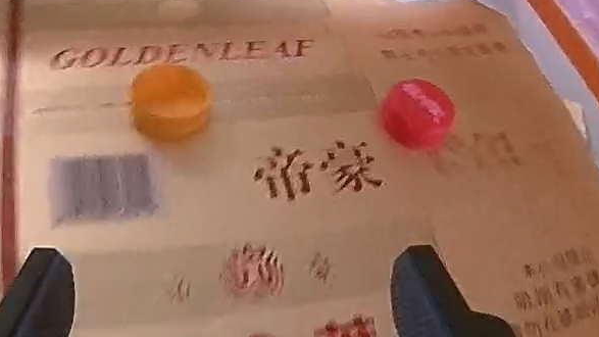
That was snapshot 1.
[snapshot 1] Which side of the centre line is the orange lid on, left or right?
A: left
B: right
A: left
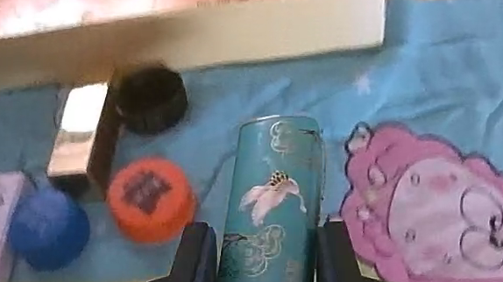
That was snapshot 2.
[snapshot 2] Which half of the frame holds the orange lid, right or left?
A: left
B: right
A: left
